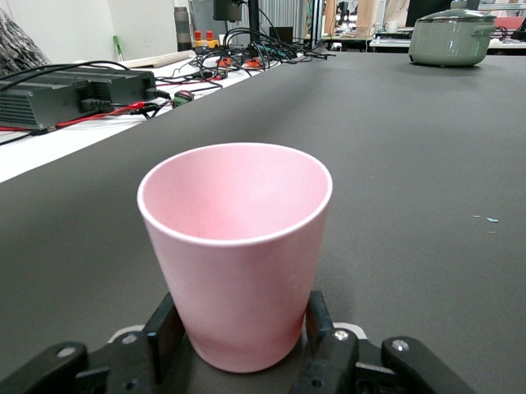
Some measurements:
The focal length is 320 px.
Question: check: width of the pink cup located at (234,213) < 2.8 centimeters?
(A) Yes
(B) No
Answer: B

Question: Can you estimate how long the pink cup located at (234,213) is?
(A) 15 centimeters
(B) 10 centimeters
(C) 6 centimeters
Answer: B

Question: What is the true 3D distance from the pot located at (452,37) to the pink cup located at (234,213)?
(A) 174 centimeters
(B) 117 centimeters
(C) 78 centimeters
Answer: B

